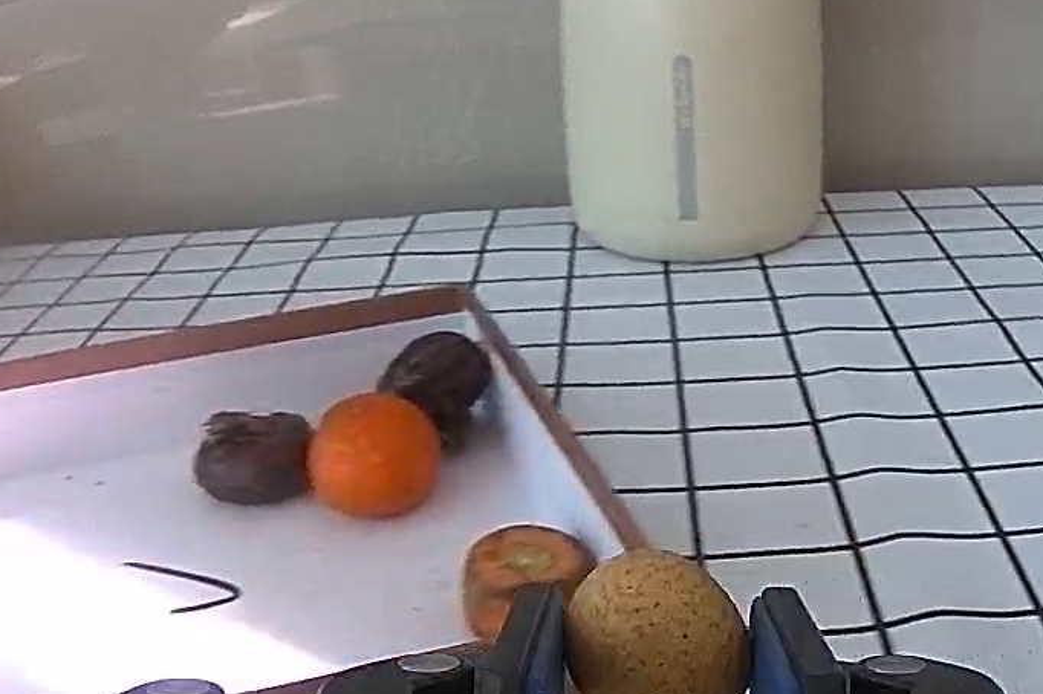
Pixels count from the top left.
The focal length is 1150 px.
- With two side-by-side cameras at this spot, which would have the smaller pixel offset between views: the round yellow-green speckled fruit @ (656, 633) or the orange fruit @ (375, 447)?
- the orange fruit
- A robot ignoring depth compares the image sizes of the orange fruit @ (375, 447) and the round yellow-green speckled fruit @ (656, 633). Would it overestimate or underestimate the true size of the round yellow-green speckled fruit @ (656, 633) relative to the orange fruit @ (375, 447)?
- overestimate
- After swapping the round yellow-green speckled fruit @ (656, 633) with the orange fruit @ (375, 447), is the orange fruit @ (375, 447) on the right or left side of the round yellow-green speckled fruit @ (656, 633), as seen by the camera?
- right
- A curtain drawn across the picture starting from the left side would cover which first, the dark fruit @ (248, 460) or the round yellow-green speckled fruit @ (656, 633)?
- the dark fruit
